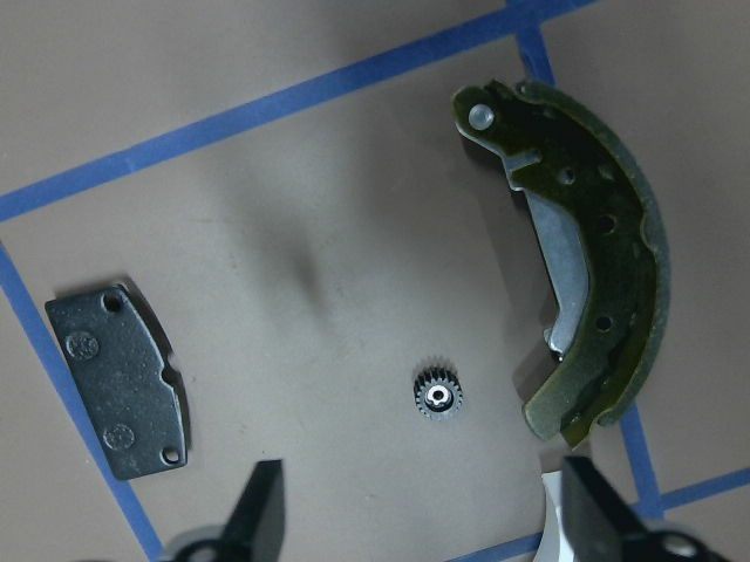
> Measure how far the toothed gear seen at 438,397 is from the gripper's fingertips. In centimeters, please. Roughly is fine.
Around 9 cm to the toothed gear seen at 438,397.
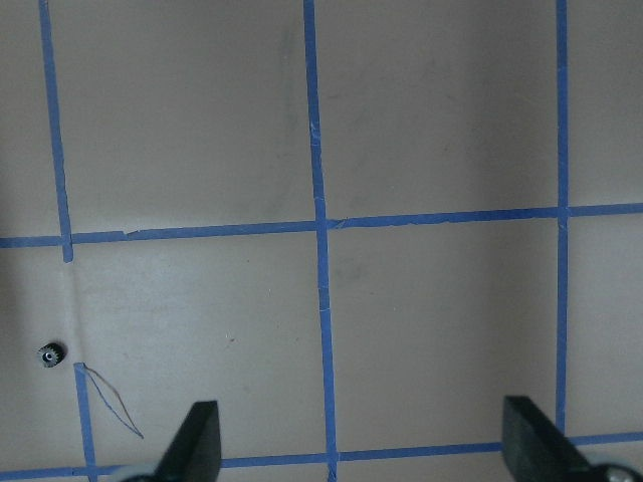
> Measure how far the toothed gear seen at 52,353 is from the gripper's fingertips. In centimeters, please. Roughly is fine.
Around 40 cm to the toothed gear seen at 52,353.
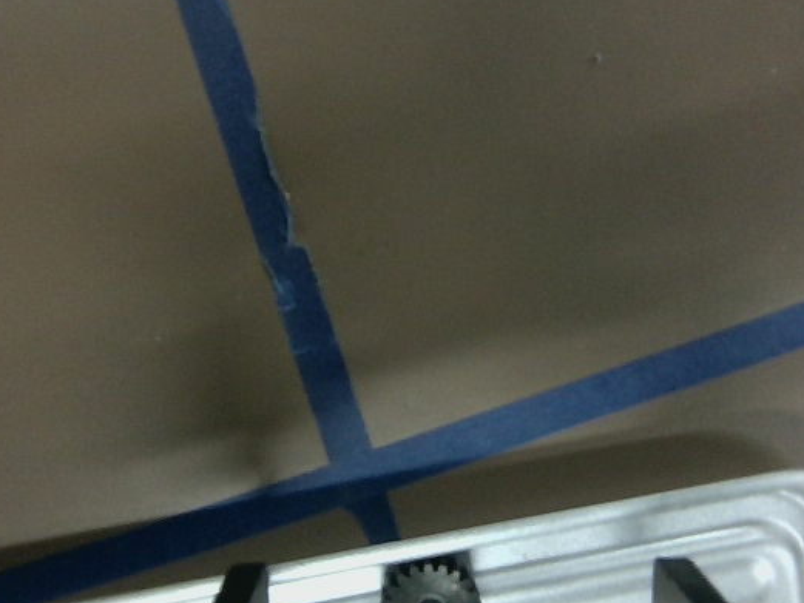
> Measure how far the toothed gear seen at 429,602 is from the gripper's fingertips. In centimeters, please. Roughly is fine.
Around 1 cm to the toothed gear seen at 429,602.
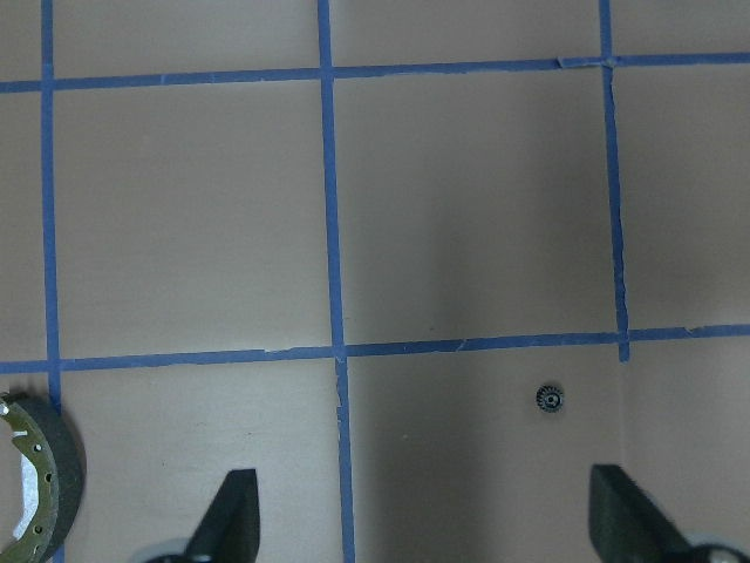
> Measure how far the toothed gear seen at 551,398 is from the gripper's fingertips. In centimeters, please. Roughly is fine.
Around 33 cm to the toothed gear seen at 551,398.
